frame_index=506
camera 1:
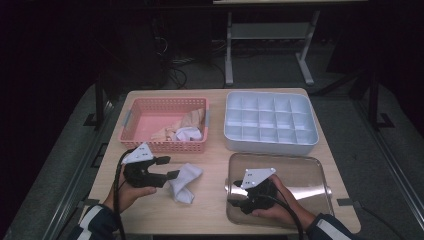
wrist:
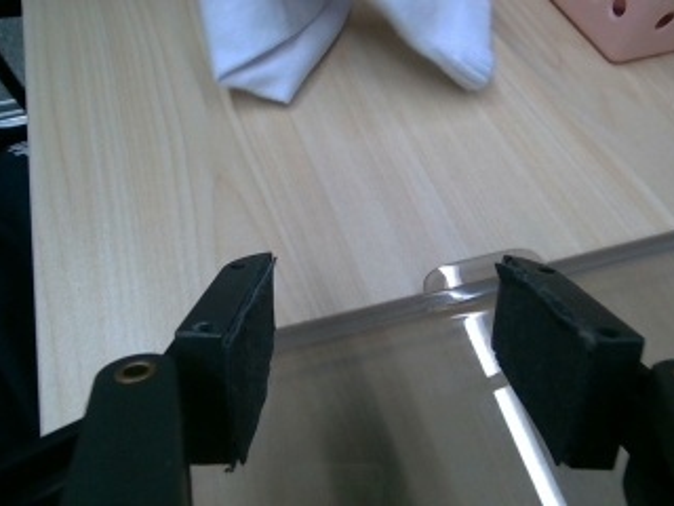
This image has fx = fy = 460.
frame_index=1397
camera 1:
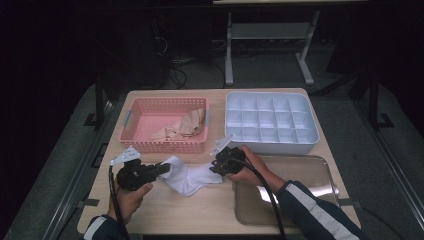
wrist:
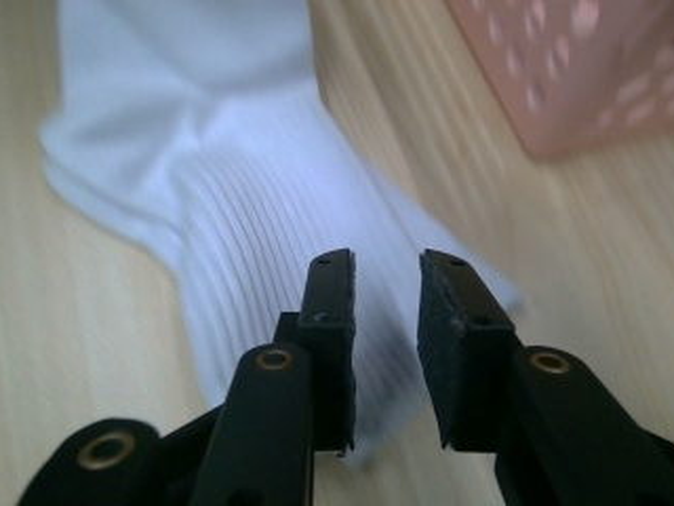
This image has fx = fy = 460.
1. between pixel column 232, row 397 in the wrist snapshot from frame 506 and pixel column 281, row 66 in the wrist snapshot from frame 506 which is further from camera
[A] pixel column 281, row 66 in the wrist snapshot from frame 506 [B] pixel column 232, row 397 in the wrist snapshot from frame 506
A
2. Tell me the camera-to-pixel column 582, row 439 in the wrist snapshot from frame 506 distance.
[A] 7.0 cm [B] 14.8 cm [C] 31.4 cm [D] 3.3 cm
A
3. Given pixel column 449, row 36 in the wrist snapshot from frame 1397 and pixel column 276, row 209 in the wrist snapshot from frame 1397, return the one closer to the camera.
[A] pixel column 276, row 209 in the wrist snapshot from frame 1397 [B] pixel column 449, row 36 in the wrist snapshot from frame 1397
A
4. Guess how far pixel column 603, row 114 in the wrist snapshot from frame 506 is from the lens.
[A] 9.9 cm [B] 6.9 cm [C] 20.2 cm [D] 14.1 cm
C
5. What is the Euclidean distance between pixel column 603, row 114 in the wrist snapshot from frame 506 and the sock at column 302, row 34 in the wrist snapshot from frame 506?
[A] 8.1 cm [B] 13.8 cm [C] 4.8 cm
B
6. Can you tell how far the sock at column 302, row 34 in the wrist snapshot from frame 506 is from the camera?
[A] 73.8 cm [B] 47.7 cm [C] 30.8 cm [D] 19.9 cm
D
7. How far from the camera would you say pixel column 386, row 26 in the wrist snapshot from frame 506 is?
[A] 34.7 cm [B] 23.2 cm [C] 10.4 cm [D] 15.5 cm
B
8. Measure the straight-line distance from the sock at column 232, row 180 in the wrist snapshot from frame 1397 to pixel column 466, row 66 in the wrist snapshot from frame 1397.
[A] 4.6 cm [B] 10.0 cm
B
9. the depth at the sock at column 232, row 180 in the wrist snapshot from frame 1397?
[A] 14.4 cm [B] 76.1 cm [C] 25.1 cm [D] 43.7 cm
A
